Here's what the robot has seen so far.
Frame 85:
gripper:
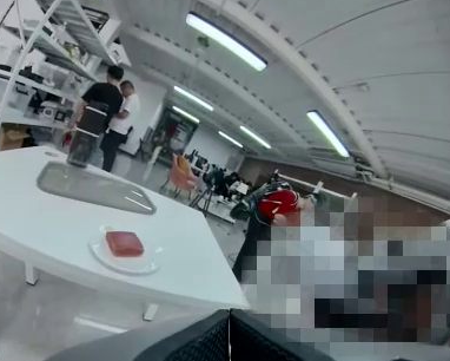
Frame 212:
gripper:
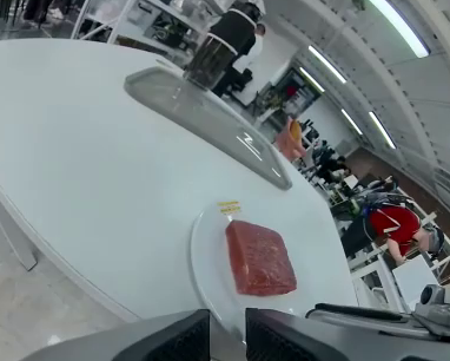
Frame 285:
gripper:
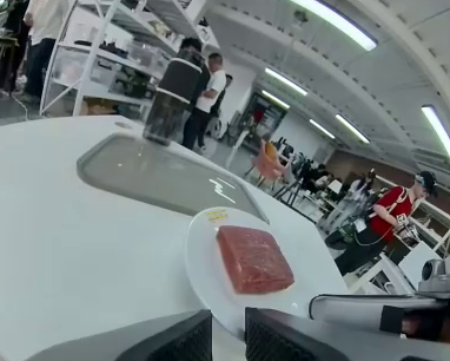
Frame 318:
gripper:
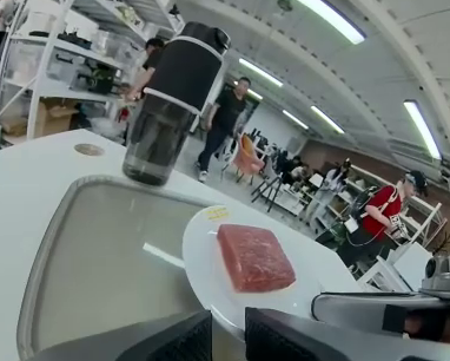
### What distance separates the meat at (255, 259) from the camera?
0.13 m.

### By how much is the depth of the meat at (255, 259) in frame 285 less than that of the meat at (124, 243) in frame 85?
0.17 m.

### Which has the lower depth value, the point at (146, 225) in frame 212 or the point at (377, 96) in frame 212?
The point at (146, 225) in frame 212.

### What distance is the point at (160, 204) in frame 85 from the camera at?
0.69 m.

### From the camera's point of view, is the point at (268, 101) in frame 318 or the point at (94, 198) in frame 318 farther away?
The point at (268, 101) in frame 318.

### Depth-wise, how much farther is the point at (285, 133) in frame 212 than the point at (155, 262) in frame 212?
3.48 m.

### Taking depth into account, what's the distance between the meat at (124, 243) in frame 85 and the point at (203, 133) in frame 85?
4.86 m.

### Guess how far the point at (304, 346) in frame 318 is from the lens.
0.05 m.

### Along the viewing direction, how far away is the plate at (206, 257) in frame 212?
0.12 m.

